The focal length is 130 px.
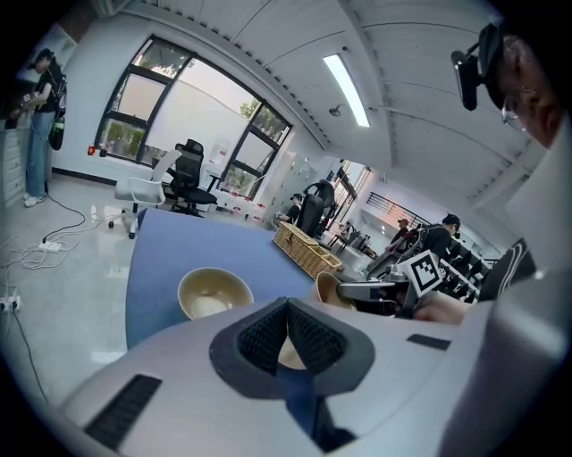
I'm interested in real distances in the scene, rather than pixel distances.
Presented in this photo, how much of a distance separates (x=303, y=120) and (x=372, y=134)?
157.7cm

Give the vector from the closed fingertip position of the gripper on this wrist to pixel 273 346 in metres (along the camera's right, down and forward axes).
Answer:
(-0.016, 0.031, -0.030)

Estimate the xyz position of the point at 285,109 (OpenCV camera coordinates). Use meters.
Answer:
(0.018, -2.706, 2.379)

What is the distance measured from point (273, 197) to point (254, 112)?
195.3 centimetres

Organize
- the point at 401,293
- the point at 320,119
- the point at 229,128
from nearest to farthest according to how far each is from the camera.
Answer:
1. the point at 401,293
2. the point at 229,128
3. the point at 320,119

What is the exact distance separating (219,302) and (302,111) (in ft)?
12.167

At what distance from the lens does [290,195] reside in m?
3.227

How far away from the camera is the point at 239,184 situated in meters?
3.092

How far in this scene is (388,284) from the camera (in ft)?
0.635

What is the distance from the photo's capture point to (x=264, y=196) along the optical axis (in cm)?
315.4

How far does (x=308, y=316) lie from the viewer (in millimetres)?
82

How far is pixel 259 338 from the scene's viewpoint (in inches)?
2.92

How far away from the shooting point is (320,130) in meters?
3.049

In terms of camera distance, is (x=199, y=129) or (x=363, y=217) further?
(x=363, y=217)

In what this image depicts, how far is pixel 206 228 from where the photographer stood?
426mm

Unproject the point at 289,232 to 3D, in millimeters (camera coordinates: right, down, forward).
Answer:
(19, 6, 583)

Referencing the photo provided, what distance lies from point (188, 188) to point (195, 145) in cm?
66.0

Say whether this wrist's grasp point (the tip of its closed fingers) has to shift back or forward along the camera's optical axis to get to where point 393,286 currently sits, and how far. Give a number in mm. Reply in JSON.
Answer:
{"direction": "forward", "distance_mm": 78}

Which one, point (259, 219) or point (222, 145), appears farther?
point (259, 219)

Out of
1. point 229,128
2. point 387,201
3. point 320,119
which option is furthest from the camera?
point 387,201

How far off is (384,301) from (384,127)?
260.6 cm

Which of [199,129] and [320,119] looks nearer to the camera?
[199,129]

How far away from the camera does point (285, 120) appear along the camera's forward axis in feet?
9.134

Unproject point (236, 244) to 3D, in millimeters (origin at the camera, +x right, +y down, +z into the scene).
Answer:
(-167, 45, 450)

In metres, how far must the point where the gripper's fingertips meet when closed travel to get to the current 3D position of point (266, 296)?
0.227

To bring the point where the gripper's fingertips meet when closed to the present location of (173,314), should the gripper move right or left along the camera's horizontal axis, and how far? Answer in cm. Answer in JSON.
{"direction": "left", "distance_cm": 17.8}

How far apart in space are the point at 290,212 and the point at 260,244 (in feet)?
7.723
